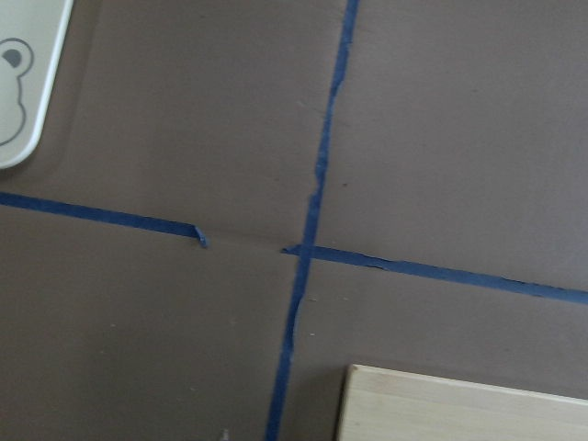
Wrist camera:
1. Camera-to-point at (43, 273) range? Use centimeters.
32.5 cm
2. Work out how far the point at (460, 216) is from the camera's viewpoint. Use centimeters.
34.6 cm
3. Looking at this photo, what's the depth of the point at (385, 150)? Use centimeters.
34.9 cm
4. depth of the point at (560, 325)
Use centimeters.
34.1 cm
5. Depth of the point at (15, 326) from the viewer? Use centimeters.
32.0 cm
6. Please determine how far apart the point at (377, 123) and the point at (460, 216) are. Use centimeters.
10.2 cm
